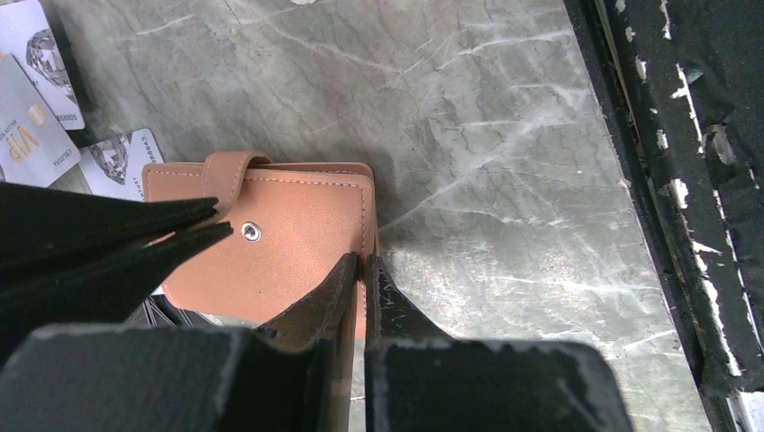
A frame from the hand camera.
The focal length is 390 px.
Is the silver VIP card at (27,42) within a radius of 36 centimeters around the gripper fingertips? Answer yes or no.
yes

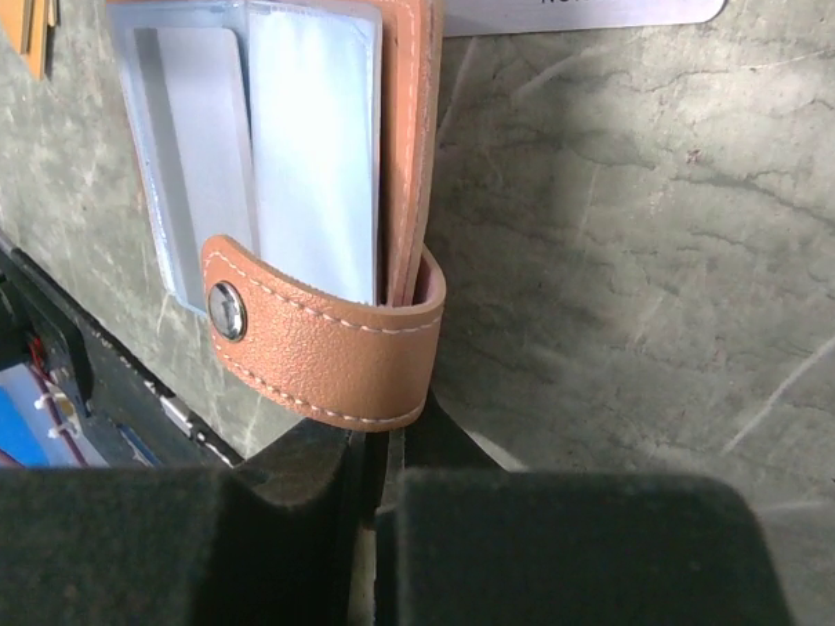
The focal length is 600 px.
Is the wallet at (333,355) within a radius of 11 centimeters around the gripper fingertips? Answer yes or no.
yes

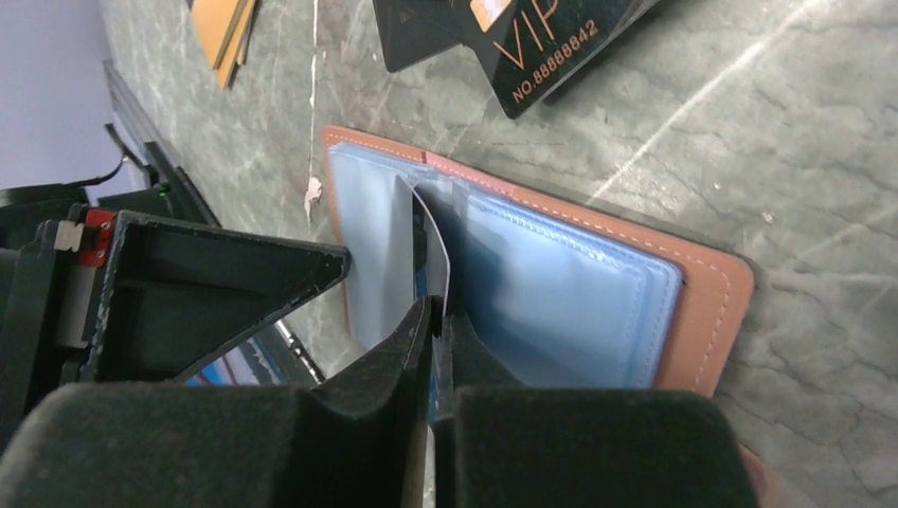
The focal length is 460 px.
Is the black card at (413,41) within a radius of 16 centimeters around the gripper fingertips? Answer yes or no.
yes

